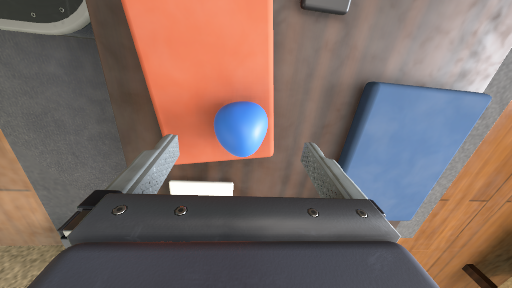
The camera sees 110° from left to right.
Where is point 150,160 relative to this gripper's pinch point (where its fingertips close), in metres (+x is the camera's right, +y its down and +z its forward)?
(-0.054, 0.006, -0.049)

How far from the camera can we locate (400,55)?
25.3 cm

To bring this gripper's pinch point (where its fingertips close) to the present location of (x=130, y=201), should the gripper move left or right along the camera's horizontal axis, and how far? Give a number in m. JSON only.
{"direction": "left", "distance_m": 0.035}

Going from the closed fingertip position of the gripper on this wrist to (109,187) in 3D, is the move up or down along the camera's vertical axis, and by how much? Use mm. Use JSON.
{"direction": "down", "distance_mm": 18}

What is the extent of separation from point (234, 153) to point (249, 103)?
6.0 centimetres

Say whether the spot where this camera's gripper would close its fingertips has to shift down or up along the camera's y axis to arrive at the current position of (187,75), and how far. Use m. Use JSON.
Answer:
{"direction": "up", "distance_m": 0.087}

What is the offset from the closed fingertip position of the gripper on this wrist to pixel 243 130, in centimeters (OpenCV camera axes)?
(-0.1, -1.8, 2.6)

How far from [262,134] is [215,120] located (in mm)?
55

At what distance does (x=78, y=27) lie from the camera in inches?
13.21

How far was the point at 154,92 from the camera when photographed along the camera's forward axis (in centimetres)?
22.6

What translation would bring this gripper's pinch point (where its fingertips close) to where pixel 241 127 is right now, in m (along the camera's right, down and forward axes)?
(-0.003, -0.021, 0.026)

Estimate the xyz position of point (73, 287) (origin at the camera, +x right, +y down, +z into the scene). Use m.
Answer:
(-0.043, 0.034, 0.042)

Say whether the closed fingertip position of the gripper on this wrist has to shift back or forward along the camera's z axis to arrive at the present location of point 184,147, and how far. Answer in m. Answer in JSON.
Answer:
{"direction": "forward", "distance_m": 0.099}

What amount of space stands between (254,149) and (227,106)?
5.7 centimetres

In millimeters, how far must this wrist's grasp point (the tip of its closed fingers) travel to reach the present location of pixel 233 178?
173

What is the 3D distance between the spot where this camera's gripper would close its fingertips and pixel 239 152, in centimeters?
4.1

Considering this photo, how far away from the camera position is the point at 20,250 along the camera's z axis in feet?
2.298

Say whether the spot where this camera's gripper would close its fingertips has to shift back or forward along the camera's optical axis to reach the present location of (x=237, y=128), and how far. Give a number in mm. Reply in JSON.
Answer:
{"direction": "forward", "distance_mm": 26}

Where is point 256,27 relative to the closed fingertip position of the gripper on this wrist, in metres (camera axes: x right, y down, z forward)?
(0.012, -0.135, 0.041)

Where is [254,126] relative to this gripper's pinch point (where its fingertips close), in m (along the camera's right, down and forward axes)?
(0.010, -0.023, 0.030)
